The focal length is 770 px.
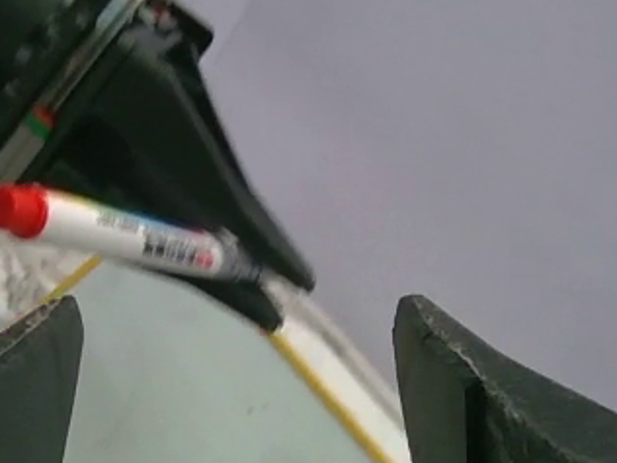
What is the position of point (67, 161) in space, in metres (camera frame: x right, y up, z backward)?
(-0.067, 0.019, -0.208)

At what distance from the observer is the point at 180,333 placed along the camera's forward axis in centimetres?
37.5

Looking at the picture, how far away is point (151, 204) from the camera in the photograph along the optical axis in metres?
0.210

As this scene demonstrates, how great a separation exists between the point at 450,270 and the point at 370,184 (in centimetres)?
13.1

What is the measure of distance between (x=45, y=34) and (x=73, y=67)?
13 mm

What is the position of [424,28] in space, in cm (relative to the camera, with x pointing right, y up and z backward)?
(12.1, 21.3, -80.4)

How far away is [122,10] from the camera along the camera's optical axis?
0.197 m

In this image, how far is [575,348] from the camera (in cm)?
70.7

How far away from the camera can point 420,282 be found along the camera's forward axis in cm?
80.1

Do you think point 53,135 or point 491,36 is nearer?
point 53,135

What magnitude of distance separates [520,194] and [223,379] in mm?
464

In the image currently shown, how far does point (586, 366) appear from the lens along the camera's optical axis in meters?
0.701

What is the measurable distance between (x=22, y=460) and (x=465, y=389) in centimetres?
6.2

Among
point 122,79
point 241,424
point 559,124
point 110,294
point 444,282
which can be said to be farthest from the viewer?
point 444,282

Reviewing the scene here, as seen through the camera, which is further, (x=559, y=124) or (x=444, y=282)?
(x=444, y=282)

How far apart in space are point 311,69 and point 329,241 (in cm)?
20.2

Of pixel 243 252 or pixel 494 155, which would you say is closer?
pixel 243 252

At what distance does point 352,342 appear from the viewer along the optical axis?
0.846 m

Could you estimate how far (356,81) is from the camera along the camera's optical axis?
0.853m

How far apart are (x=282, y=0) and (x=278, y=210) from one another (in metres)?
0.252

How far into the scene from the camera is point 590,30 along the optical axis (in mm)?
705

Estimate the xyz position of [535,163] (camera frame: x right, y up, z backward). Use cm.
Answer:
(21.3, 6.5, -73.3)

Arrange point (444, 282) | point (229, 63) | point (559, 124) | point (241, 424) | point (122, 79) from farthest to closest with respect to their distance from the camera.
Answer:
point (229, 63), point (444, 282), point (559, 124), point (241, 424), point (122, 79)
